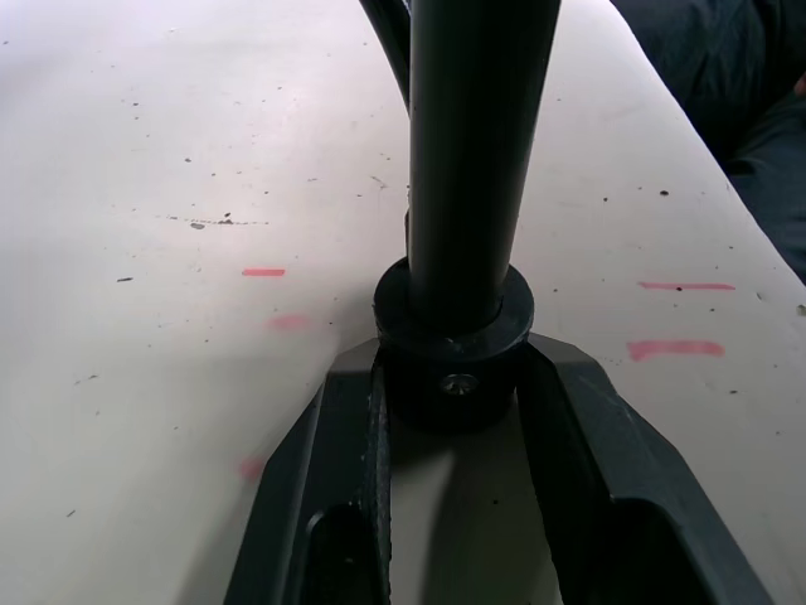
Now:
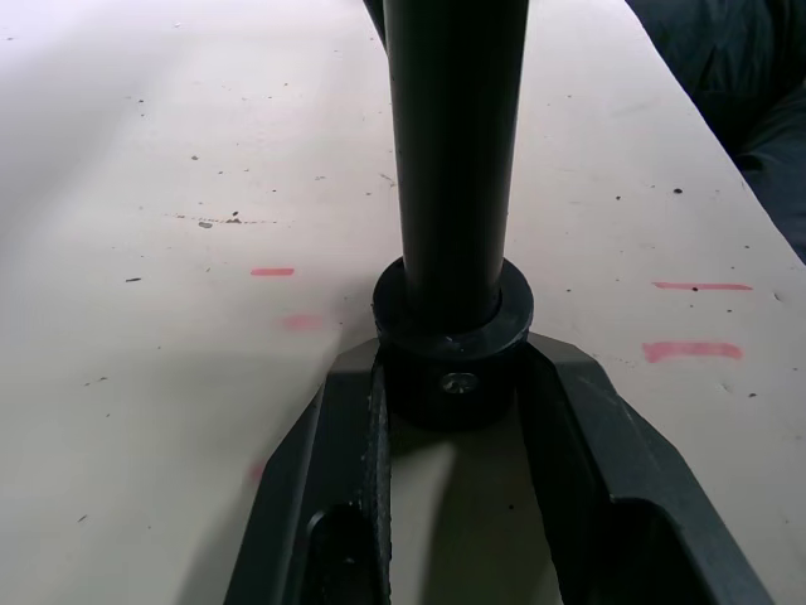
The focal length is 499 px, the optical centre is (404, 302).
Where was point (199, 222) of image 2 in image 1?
[191, 223]
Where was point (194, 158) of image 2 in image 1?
[187, 160]
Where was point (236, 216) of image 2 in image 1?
[228, 217]
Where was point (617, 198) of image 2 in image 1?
[604, 199]
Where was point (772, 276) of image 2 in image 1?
[755, 276]
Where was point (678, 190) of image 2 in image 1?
[664, 192]
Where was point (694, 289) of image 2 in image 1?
[678, 289]
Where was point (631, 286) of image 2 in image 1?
[617, 286]
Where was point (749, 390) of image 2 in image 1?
[731, 387]
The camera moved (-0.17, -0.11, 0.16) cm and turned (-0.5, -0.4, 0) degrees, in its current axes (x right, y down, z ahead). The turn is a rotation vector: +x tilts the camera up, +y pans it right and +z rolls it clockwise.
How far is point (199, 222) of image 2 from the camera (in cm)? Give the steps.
In image 1: (191, 223)
Lens distortion: small
With the camera's turn undone = (191, 223) rotated by (0.5, 0.4, 0) degrees = (195, 219)
Parallax in x = 195 - 199 = -4 px, too small to triangulate
Estimated depth: about 13.8 cm
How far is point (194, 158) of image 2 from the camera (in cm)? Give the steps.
In image 1: (187, 160)
Lens distortion: small
With the camera's turn undone = (187, 160) rotated by (0.5, 0.4, 0) degrees = (191, 156)
Parallax in x = 191 - 194 = -3 px, too small to triangulate
Estimated depth: about 16.2 cm
